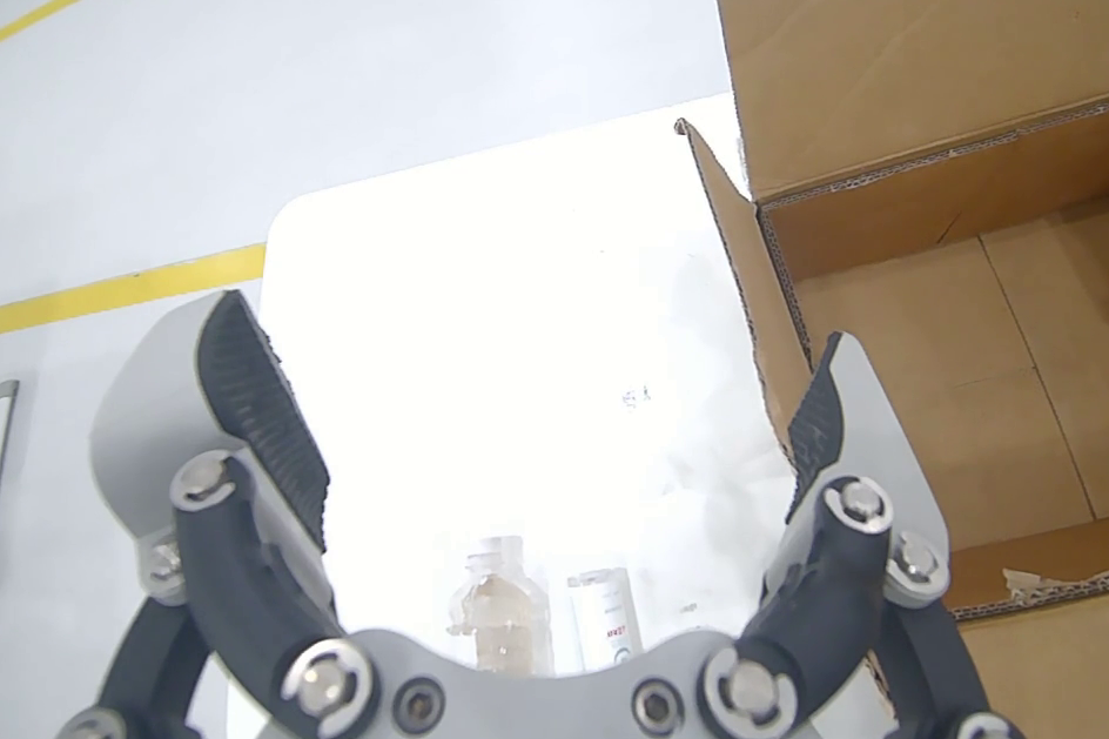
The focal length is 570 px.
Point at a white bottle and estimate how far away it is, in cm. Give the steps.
Position in the image: (610, 612)
Endpoints: (575, 624), (634, 612)
Size in pixels = √((634 - 575)² + (624 - 612)²) = 60 px
True size ≈ 4.5 cm
Depth = focal length × true size / size in pixels = 570 × 4.5 / 60 = 42.8 cm
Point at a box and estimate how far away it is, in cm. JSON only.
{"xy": [1107, 686], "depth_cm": 20.6}
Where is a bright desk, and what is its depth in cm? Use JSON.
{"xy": [468, 296], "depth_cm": 55.4}
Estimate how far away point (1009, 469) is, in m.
0.384
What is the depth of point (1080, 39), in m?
0.272
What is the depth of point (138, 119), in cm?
175.7
